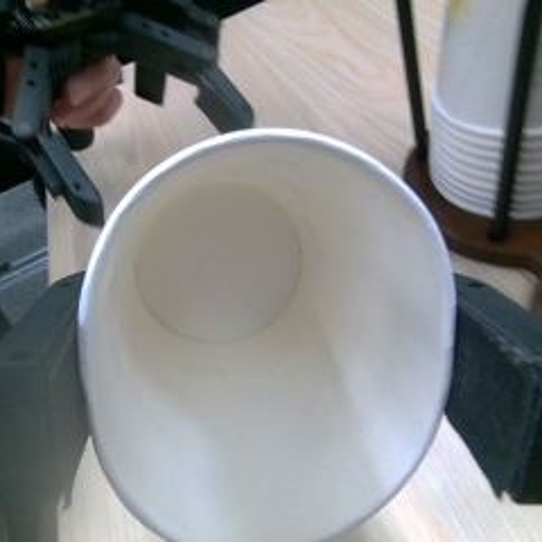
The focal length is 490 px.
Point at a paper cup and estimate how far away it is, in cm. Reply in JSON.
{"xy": [265, 339], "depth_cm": 14.7}
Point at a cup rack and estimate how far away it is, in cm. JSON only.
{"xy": [536, 226], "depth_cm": 20.6}
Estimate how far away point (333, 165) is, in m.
0.081
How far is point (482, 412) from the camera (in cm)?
7.7
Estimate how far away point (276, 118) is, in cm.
33.9
